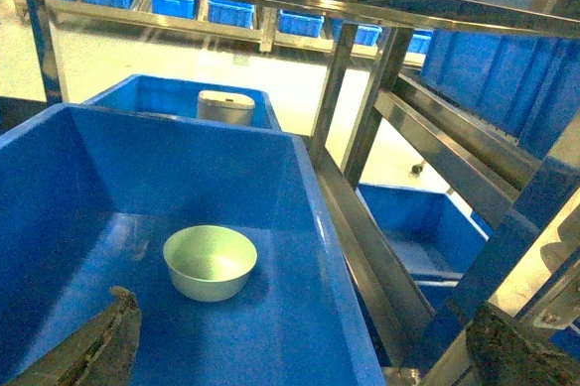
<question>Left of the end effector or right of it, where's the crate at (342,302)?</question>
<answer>right</answer>
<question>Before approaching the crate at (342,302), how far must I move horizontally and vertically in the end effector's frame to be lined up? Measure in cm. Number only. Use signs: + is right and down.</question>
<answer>[4.0, 12.5]</answer>
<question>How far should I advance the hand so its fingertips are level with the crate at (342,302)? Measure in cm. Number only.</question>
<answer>14.3</answer>
